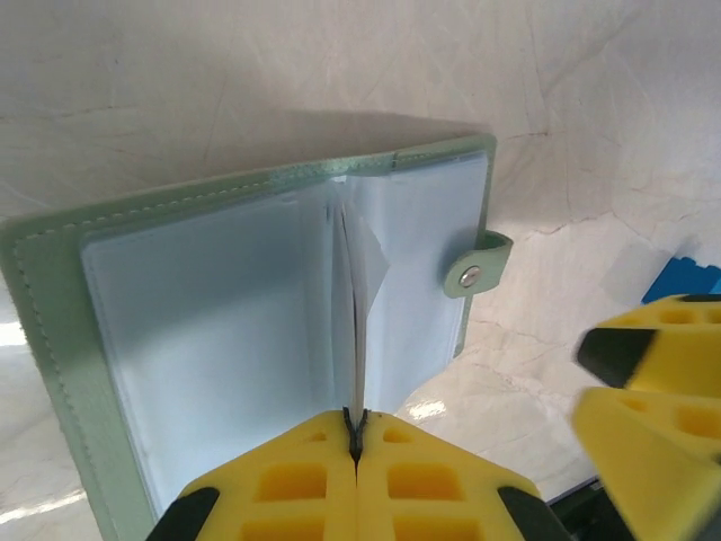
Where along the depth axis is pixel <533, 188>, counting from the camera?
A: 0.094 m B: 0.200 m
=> B
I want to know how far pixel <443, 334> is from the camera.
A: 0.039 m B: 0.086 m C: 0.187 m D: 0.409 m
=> C
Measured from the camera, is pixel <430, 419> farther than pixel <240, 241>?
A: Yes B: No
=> A
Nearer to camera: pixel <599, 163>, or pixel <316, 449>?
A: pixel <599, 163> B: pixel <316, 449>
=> B
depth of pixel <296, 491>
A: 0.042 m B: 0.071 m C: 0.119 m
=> B
